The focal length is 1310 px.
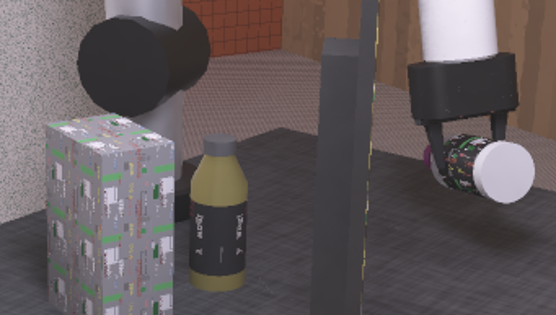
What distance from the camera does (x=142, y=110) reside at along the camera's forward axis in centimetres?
131.2

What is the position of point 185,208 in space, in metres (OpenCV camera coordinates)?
(-0.096, 0.052, 1.355)

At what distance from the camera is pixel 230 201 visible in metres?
1.17

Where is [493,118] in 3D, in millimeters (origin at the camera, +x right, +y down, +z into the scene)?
(210, -38, 1274)

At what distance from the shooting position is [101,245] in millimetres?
1049

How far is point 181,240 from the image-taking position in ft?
4.29

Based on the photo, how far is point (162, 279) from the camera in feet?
3.58

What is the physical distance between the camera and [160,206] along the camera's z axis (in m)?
1.07

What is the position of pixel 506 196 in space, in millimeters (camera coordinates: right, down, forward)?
(211, 36, 1205)

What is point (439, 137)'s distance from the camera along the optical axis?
1253 millimetres

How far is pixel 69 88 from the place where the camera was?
5.935 feet

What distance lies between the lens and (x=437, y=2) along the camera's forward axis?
48.07 inches

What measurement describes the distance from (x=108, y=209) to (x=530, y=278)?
434mm
